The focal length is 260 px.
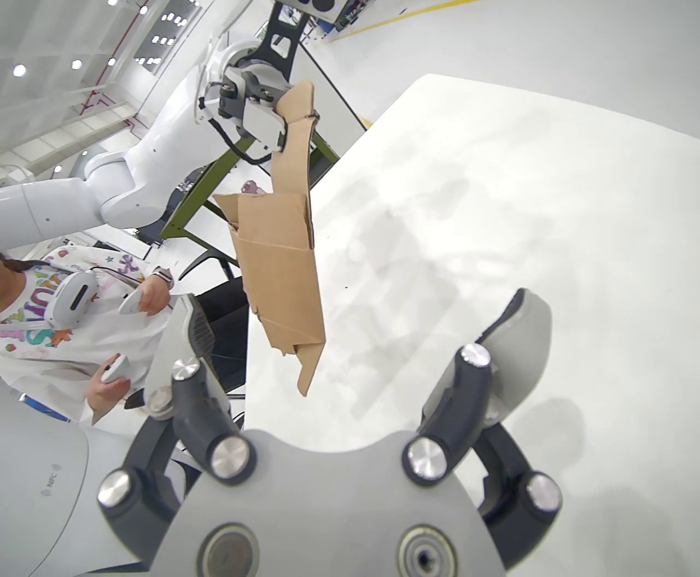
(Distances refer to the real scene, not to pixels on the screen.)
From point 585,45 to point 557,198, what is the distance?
1.35 m

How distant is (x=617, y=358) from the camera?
6.20 inches

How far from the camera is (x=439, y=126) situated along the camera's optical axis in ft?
1.33

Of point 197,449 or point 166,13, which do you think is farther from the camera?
point 166,13

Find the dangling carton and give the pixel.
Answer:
(279,274)

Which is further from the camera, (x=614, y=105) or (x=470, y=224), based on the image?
(x=614, y=105)

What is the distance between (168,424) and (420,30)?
8.221ft

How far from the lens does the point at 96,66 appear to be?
382.6 cm

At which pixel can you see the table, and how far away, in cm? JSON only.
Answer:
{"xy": [493, 192], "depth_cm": 28.6}

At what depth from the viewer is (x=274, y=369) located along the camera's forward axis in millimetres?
414

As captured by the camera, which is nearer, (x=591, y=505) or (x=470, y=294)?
(x=591, y=505)

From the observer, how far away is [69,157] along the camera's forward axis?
3580 mm

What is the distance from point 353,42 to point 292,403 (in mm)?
3345

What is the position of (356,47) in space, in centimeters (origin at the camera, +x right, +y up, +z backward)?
(9.7, 214.4, -245.2)

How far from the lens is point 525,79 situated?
1048 mm

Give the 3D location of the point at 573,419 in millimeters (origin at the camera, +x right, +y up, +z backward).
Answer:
(150, -100, -158)

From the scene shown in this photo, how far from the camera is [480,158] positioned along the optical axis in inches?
12.62

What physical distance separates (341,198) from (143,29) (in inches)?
233.40

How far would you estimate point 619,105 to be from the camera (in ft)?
2.61
